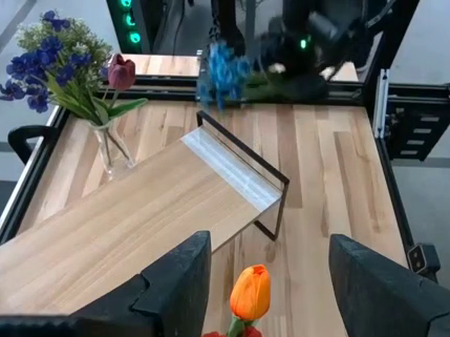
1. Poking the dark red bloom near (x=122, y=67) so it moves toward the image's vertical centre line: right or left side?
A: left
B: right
A
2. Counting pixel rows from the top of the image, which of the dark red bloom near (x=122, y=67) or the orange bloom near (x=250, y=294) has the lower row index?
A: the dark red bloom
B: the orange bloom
A
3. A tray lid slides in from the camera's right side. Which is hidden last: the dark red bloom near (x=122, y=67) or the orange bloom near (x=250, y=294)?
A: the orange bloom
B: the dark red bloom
B
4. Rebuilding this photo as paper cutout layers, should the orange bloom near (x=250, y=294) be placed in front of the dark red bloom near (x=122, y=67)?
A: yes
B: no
A
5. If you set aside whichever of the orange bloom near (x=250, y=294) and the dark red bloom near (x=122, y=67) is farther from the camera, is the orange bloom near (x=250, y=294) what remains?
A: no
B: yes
B
